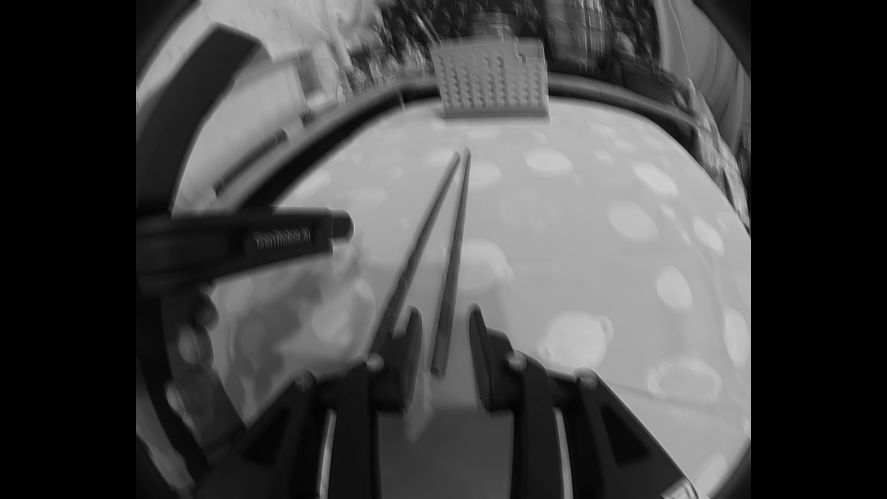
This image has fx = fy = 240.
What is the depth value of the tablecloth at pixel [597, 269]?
The depth of the tablecloth at pixel [597, 269] is 5.2 inches.
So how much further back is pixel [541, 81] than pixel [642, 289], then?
Measured from the camera, pixel [541, 81] sits behind pixel [642, 289] by 6.5 inches.
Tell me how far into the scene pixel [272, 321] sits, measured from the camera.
The picture puts pixel [272, 321] at a depth of 5.9 inches.
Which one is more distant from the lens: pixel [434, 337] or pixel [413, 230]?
Comparing how far pixel [434, 337] and pixel [413, 230] are from the camera, the farther is pixel [413, 230].
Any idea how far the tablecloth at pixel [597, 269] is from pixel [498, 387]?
From the tablecloth at pixel [597, 269] to pixel [498, 387] it is 4.3 inches.
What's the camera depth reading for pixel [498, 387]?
The range from the camera to pixel [498, 387] is 2.7 inches.
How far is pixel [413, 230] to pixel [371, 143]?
Measured in 3D, the distance from pixel [413, 230] to pixel [371, 143] is 10.4 inches.
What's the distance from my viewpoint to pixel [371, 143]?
The depth of pixel [371, 143] is 14.1 inches.
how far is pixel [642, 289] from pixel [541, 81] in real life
Measured in 3D, the distance from pixel [541, 81] to pixel [642, 289] is 13.5 inches.
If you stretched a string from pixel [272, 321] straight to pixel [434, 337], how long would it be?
A string stretched from pixel [272, 321] to pixel [434, 337] would measure 5.4 inches.
